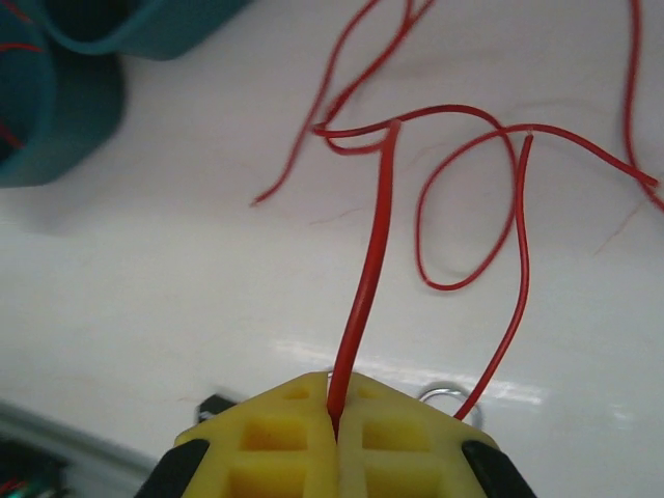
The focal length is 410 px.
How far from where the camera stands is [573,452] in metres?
0.221

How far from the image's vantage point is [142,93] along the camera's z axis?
300mm

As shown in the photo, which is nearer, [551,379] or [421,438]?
[421,438]

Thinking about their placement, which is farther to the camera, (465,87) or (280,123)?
(280,123)

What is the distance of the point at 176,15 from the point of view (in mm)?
224

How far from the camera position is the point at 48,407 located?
1.315 feet

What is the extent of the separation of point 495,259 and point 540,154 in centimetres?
5.9

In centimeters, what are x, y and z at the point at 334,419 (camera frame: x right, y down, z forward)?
(0.1, 2.9, 7.0)

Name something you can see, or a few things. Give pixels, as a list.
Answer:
- loose red cable (370,270)

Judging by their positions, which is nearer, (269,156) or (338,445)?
(338,445)

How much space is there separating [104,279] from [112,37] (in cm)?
20.1

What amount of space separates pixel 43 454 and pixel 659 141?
0.561 metres

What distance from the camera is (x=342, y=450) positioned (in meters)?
0.061

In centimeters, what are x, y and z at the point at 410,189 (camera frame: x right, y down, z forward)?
(4.6, -3.4, 23.5)

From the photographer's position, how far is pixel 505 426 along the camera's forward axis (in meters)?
0.233

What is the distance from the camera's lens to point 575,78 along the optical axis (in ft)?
0.644

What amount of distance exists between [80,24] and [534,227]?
29.4cm

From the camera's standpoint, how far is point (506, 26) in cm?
20.4
